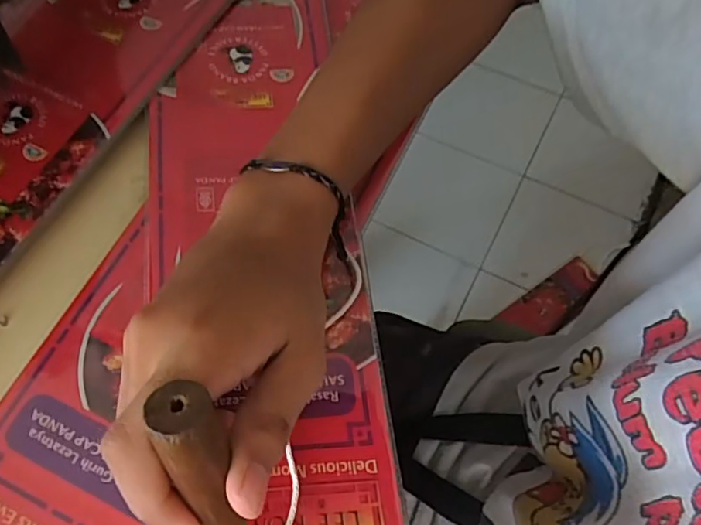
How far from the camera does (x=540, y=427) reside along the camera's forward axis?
0.361 m

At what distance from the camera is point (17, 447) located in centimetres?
21.1

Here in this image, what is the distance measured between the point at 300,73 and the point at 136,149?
0.104 m

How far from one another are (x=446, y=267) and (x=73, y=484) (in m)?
1.188

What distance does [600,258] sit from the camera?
147.1 centimetres

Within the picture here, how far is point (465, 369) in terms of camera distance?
48.8 cm

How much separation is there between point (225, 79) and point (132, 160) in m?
0.073

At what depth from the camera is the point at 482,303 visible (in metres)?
1.350

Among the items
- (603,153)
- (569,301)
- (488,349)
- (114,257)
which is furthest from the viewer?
(603,153)

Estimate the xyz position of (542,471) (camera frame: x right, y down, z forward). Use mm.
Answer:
(120, 136, 373)

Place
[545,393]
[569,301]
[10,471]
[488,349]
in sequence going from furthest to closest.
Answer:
[569,301] → [488,349] → [545,393] → [10,471]

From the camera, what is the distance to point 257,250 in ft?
0.720

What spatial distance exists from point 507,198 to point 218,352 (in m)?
1.391

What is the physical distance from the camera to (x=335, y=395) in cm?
25.1

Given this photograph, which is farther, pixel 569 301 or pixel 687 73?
pixel 569 301

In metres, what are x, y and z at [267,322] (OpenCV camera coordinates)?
(-0.029, 0.021, 0.190)

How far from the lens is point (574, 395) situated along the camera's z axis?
12.61 inches

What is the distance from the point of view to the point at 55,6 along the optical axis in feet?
1.083

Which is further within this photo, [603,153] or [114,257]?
[603,153]

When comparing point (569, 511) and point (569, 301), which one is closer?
point (569, 511)

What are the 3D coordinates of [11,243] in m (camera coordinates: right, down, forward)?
(-0.164, -0.010, 0.249)

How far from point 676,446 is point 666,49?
18.6cm

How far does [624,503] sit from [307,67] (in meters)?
0.278
